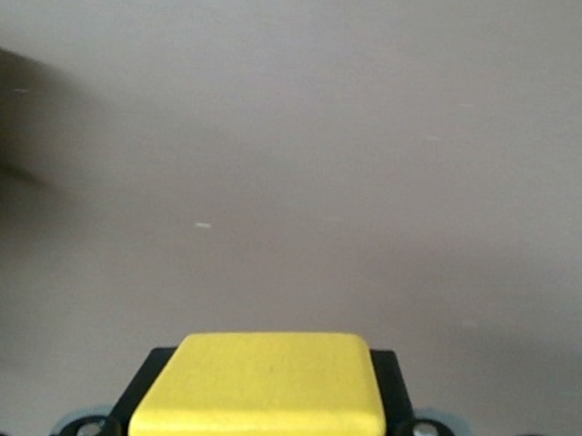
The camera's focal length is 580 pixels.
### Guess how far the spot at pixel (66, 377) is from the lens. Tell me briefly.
51.7 centimetres, roughly.

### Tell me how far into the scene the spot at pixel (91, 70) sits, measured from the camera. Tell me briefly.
Somewhere near 46.2 centimetres.

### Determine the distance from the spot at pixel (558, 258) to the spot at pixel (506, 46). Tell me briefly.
Somewhere around 16.0 centimetres.

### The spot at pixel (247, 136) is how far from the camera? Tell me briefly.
It's about 44.7 centimetres away.

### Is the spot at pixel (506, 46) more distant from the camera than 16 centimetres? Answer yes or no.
yes

